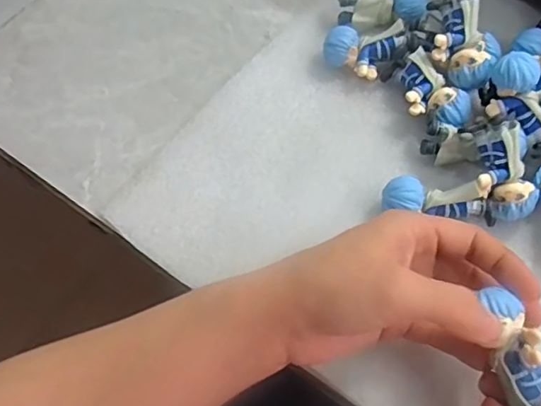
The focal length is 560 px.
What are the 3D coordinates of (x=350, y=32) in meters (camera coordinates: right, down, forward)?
(0.054, -0.115, 0.376)

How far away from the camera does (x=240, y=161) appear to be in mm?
363

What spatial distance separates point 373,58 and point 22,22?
261 mm

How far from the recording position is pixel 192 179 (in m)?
0.359

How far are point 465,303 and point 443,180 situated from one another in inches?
5.56

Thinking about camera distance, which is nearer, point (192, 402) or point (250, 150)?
point (192, 402)

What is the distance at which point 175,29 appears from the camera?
0.421 metres

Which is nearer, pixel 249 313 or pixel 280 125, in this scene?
pixel 249 313

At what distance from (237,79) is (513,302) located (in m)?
0.231

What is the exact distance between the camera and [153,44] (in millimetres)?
415

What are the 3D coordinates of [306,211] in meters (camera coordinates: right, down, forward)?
(0.022, 0.005, 0.346)

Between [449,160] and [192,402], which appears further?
[449,160]

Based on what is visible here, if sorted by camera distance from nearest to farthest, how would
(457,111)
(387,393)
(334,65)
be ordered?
(387,393), (457,111), (334,65)

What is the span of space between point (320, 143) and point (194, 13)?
15.1 centimetres

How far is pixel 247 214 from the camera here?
1.139ft

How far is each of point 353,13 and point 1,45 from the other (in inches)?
10.05

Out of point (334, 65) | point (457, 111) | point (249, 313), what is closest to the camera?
point (249, 313)

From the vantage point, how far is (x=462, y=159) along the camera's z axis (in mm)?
351

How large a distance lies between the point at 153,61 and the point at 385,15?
0.169 meters

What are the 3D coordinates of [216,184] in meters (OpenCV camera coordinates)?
(-0.033, -0.011, 0.357)

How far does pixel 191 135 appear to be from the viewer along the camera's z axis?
0.374 meters

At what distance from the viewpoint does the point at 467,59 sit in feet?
1.130

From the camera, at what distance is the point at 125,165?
1.211 feet
